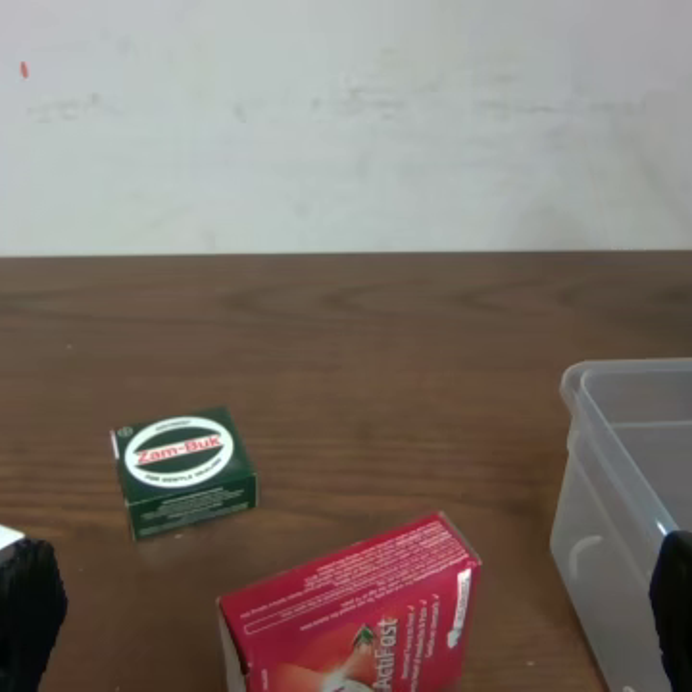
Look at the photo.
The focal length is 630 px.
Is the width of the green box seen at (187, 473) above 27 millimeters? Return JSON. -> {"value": true}
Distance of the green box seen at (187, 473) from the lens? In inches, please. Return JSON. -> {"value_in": 12.3}
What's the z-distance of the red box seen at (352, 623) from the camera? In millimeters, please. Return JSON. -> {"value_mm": 196}
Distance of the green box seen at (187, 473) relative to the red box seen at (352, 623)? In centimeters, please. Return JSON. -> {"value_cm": 14.5}
